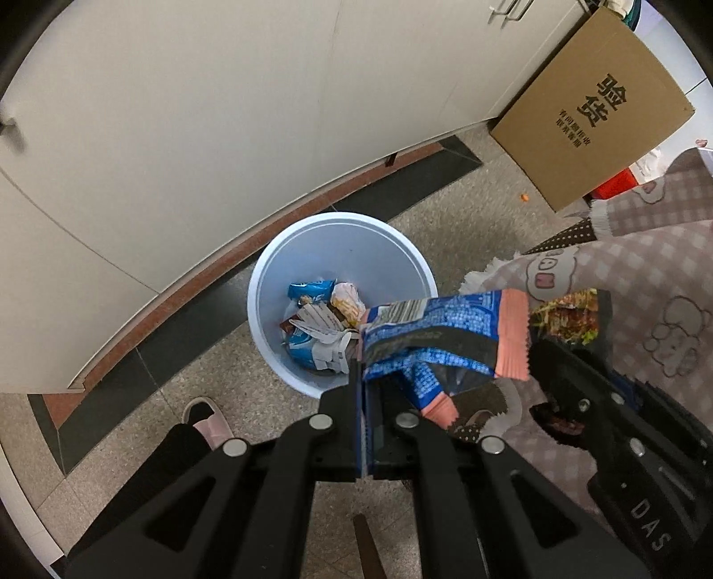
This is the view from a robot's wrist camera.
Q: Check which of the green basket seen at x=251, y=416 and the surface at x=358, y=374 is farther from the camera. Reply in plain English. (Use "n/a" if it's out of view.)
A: n/a
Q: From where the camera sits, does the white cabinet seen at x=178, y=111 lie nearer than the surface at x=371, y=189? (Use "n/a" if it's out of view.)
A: Yes.
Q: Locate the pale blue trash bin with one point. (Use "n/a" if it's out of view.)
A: x=263, y=285
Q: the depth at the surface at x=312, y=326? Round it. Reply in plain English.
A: 49 cm, roughly.
